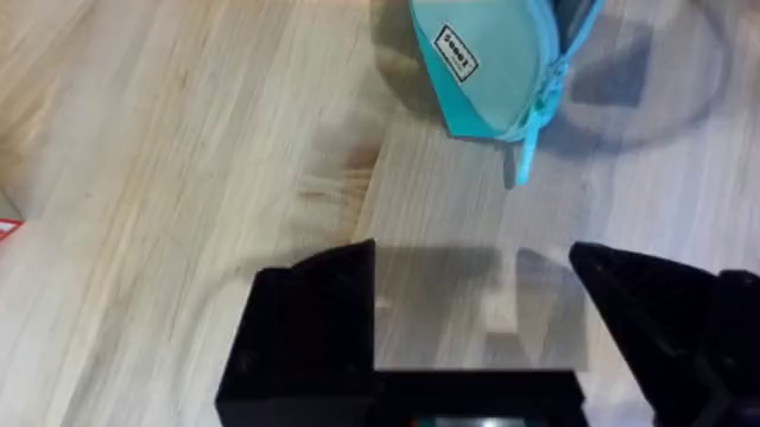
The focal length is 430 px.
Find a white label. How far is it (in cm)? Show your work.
Location: (457, 50)
Endpoints: (438, 34), (471, 75)
Apparent span = √((471 − 438)² + (75 − 34)²) = 53 px
Actual span ≈ 3.4 cm
Distance from the camera = focal length × actual span / apparent span = 430 × 3.4 / 53 = 27.6 cm
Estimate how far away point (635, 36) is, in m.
0.307
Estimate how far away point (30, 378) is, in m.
0.272
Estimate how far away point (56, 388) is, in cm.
27.1
